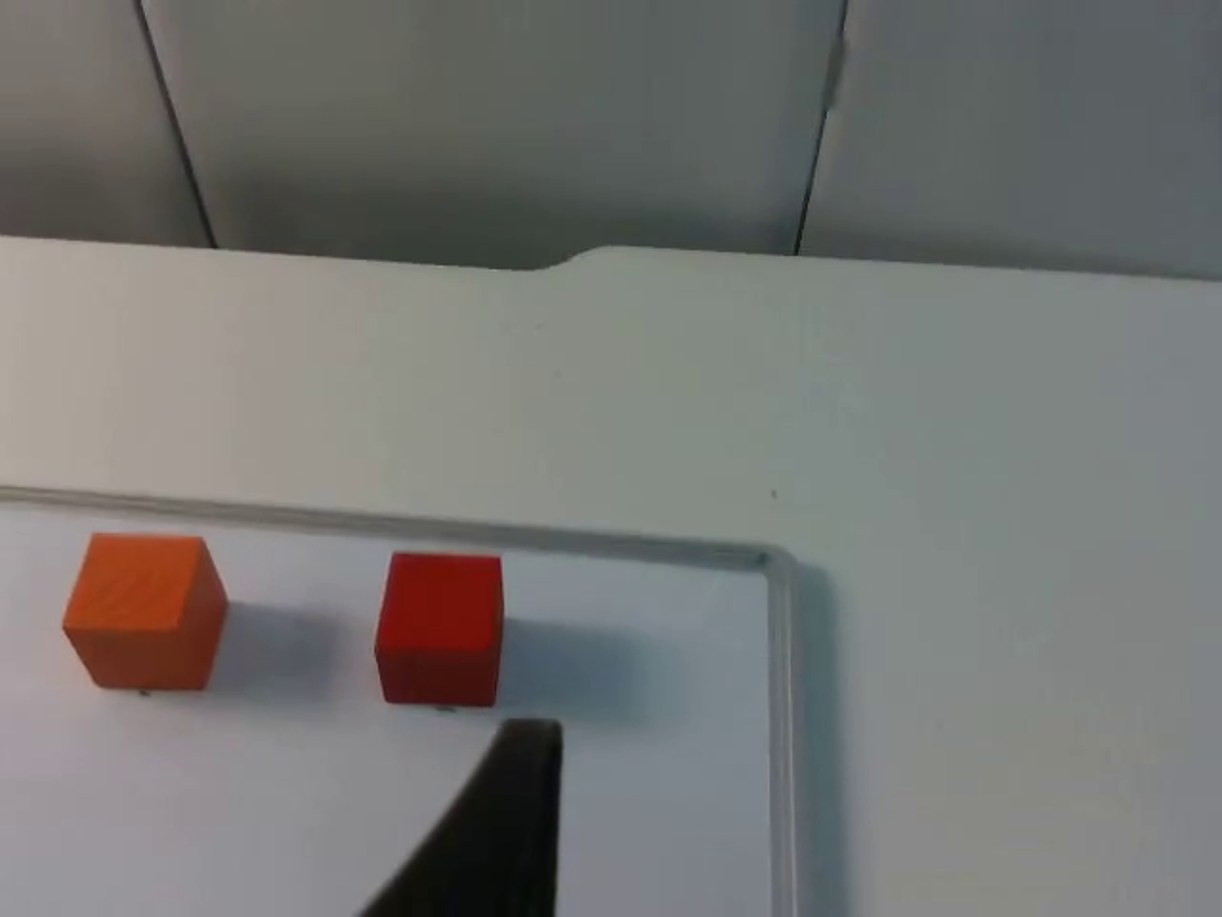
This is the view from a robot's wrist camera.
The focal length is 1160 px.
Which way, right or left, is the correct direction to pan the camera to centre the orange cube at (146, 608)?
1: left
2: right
1
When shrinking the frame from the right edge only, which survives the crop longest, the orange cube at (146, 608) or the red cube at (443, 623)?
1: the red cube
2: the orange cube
2
